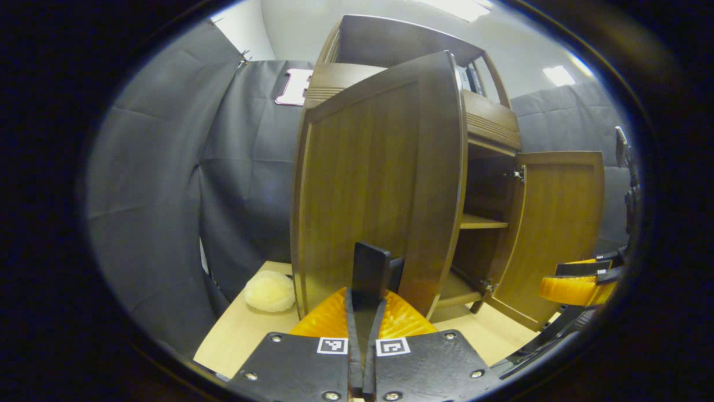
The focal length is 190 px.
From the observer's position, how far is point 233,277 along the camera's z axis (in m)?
0.707

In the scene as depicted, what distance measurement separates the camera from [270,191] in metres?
0.729

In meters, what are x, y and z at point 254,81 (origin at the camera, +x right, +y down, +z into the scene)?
(-0.577, -0.747, 0.706)

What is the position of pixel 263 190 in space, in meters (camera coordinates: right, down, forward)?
(-0.397, -0.052, 0.723)

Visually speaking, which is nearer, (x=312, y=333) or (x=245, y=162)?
(x=312, y=333)

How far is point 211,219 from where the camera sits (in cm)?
67.8

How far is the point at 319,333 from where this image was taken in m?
0.069

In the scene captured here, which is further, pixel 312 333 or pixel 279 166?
pixel 279 166

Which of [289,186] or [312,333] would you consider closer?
[312,333]

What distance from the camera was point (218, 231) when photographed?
0.690 meters

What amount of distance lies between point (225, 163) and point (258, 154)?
0.177 meters

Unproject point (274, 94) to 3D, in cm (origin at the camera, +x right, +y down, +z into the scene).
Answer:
(-46.2, -67.0, 79.6)

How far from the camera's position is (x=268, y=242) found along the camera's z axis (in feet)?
2.395

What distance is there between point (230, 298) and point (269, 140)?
956 mm

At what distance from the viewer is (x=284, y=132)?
2.472 ft

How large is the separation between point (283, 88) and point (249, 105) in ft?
0.762

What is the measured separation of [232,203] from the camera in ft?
2.293

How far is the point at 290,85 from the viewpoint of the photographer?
0.819 m

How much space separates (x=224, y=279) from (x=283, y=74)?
1328 mm

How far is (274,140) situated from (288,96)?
1.150ft

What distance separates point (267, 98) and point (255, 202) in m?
0.594
